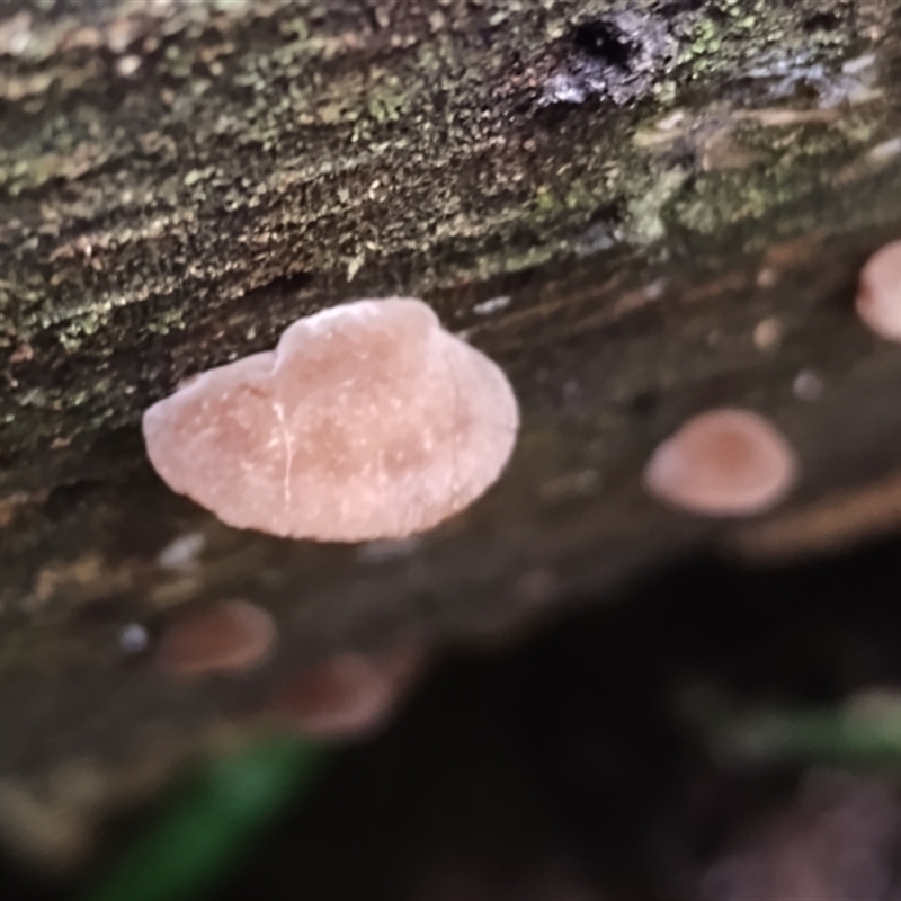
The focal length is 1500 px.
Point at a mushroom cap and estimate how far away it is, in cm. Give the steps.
Location: (339, 427)
Edge pixels: (150, 454), (515, 403)
Apparent size = √((515 − 150)² + (454 − 403)²) = 369 px
Physical size ≈ 2.2 cm
Depth = focal length × physical size / apparent size = 1500 × 2.2 / 369 = 8.9 cm
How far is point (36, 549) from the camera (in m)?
0.10
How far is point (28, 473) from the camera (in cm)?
9.3
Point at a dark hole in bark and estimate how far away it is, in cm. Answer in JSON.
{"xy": [604, 44], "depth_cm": 8.0}
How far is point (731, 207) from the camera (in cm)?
9.6
